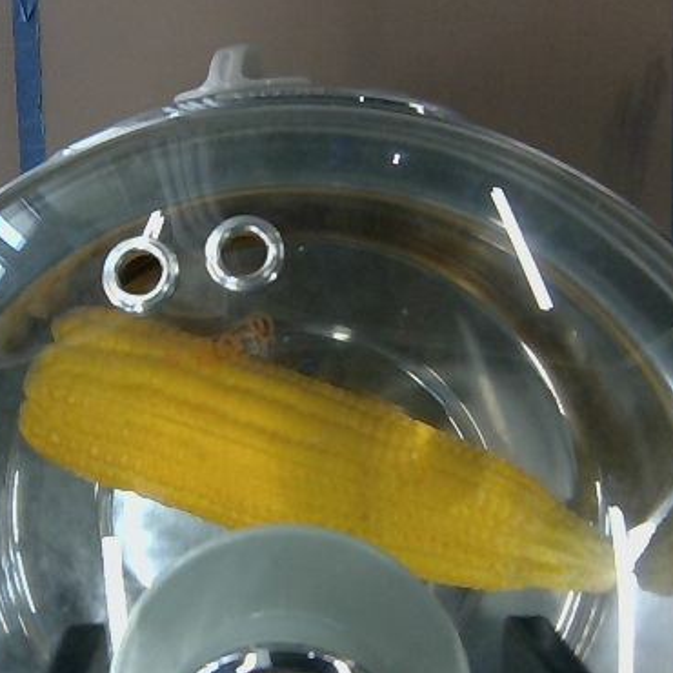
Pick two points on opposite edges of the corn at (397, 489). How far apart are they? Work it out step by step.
Actual size: about 17.4 cm
Edges: (33, 366), (611, 562)
Size in the image = sqrt((611 - 33)^2 + (562 - 366)^2) = 610 px
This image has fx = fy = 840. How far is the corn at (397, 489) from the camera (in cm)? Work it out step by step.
Distance from the camera = focal length * actual size / size in the image = 840 * 17.4 / 610 = 24.0 cm
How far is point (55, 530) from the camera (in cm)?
27.4
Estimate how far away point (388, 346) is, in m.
0.271
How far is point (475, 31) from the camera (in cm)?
30.5
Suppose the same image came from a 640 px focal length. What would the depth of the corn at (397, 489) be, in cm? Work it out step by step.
Distance from the camera = focal length * actual size / size in the image = 640 * 17.4 / 610 = 18.3 cm
